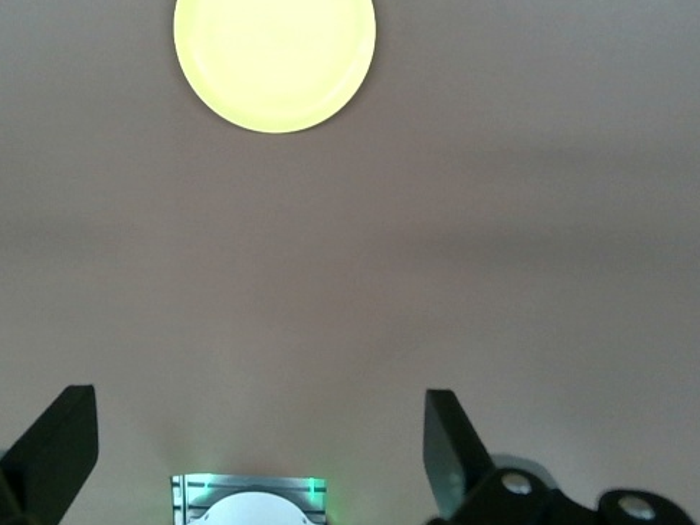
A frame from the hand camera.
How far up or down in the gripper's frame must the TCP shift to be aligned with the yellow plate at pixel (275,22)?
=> 18.4 centimeters up
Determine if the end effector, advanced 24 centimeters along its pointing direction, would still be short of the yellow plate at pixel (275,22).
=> Yes
